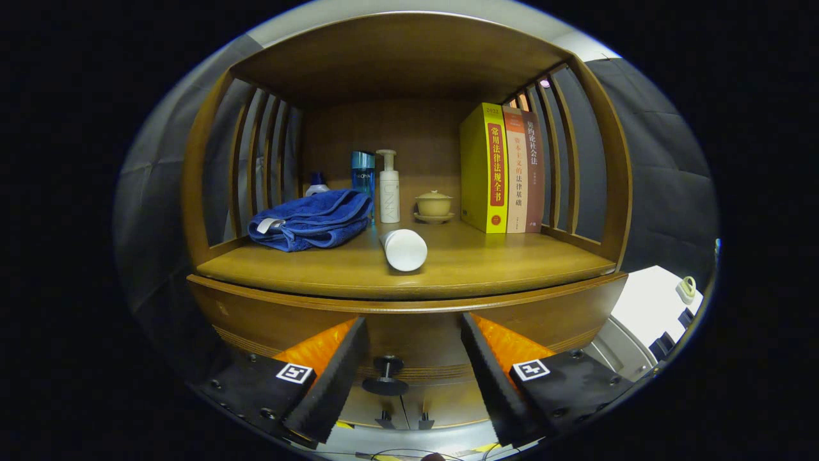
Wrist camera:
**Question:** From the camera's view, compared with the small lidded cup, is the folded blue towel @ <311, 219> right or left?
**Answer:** Left

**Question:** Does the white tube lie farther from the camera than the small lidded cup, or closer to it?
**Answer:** Closer

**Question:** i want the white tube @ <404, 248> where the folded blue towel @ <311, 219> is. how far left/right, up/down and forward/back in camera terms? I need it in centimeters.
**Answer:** 13.1 centimetres left, 3.6 centimetres up, 7.8 centimetres forward

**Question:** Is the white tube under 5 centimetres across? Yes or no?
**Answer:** Yes

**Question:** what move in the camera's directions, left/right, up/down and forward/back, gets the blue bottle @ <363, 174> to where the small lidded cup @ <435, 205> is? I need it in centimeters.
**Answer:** 15.2 centimetres right, 7.8 centimetres down, 0.6 centimetres forward

